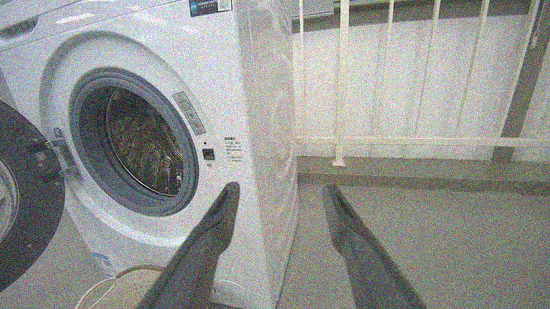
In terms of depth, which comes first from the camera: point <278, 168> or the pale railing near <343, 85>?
point <278, 168>
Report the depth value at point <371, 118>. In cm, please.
108.3 centimetres
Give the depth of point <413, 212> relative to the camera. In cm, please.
85.8 centimetres
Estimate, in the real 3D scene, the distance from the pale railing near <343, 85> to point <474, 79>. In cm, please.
57.6 centimetres
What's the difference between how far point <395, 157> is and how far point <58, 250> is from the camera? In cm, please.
40.4 centimetres
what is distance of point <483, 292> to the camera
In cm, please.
51.4 centimetres
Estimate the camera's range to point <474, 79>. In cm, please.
91.4 centimetres
